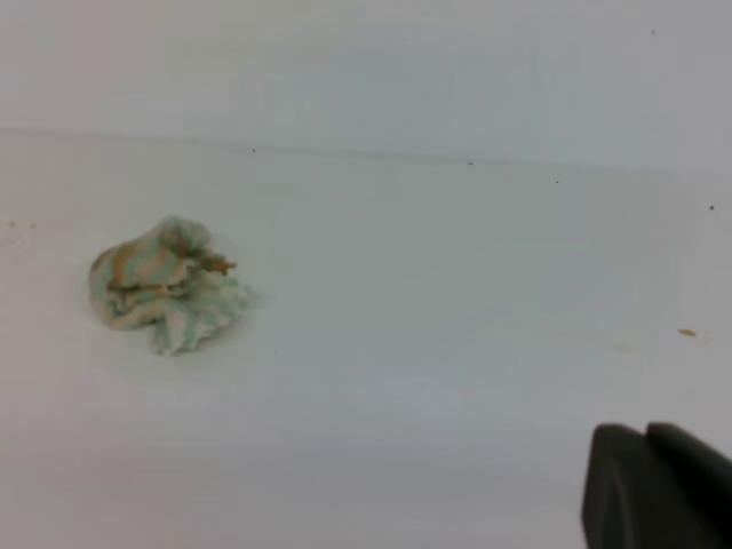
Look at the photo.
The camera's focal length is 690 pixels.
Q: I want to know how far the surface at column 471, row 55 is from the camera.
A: 51.4 cm
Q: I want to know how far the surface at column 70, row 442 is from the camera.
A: 32.6 cm
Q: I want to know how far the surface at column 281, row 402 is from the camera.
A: 35.6 cm
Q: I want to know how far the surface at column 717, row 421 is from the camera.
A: 38.2 cm
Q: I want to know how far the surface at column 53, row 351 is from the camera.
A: 36.7 cm
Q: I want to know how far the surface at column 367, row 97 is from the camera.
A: 52.7 cm
